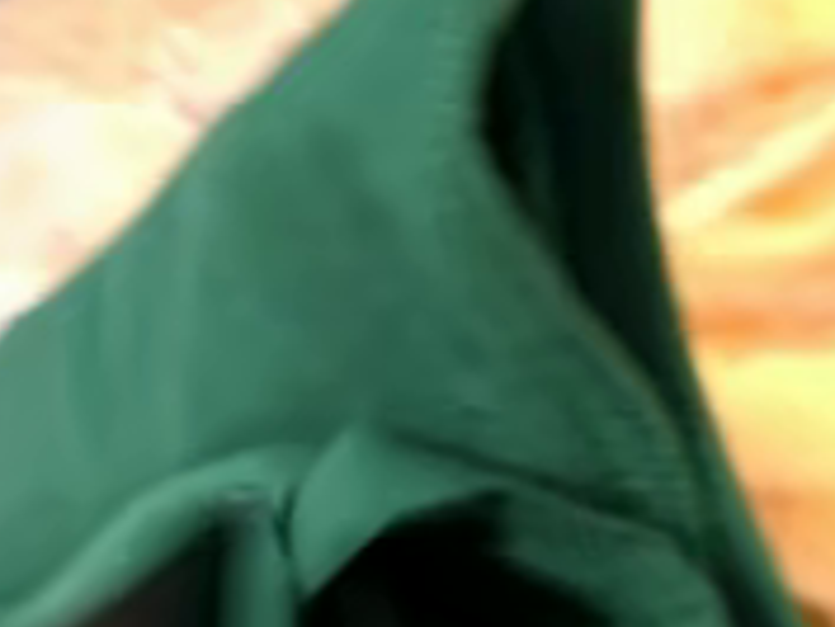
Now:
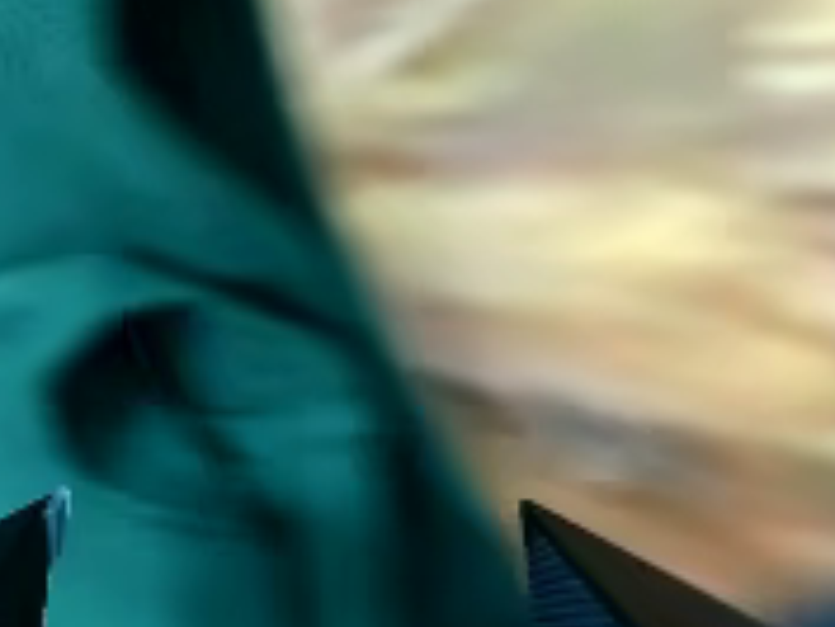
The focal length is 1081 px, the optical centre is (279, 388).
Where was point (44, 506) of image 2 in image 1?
on the gripper
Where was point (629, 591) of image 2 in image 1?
on the gripper
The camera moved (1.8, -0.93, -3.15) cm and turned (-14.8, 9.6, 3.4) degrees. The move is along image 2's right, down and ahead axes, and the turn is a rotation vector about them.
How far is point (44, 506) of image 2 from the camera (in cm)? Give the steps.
Same point in image 1: it moves with the camera, so can't triangulate
Estimated depth ≈ 18.9 cm
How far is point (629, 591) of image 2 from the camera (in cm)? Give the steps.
Same point in image 1: it moves with the camera, so can't triangulate
Estimated depth ≈ 16.0 cm
